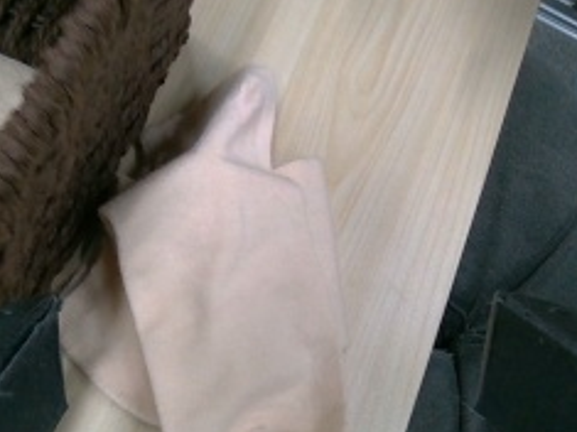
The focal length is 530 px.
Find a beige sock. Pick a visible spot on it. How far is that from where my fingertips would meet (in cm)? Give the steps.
Where the fingertips would meet: pixel (266, 322), depth ≈ 11.4 cm
Beige sock: pixel (205, 312), depth ≈ 20.2 cm
Forward = object depth - fingertip depth = 20.2 - 11.4 = 8.8 cm
Right of the fingertips ≈ -1.6 cm
Down from the fingertips ≈ 0.2 cm
Total distance = √(forward² + right² + down²) = √(8.8² + (-1.6)² + 0.2²) = 8.9 cm
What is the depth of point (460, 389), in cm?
33.3
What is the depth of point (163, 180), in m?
0.183
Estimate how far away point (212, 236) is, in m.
0.191
